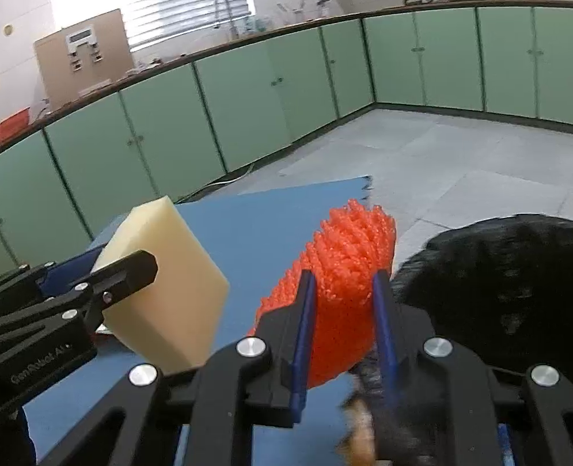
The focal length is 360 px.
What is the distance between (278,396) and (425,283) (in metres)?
0.310

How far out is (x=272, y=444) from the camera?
0.255 metres

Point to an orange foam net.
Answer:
(346, 279)

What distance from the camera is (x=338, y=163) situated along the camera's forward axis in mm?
1896

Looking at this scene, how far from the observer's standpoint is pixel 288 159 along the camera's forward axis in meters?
2.111

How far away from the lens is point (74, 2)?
1.530 m

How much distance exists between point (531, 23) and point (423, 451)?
2.047m

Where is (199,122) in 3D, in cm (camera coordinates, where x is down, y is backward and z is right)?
(-57.8, -181.0, -48.5)

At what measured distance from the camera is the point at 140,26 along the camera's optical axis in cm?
184.9

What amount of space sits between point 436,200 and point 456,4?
50.96 inches

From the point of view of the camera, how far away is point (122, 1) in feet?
5.632

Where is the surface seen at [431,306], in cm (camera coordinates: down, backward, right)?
(8.2, -35.2, 15.2)

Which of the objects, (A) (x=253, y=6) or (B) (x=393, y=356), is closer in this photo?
(B) (x=393, y=356)

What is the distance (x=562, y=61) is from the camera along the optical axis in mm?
1269

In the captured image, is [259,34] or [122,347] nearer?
[122,347]

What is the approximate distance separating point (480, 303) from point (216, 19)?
2.431m

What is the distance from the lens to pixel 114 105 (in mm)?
1515

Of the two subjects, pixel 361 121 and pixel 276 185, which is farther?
pixel 361 121
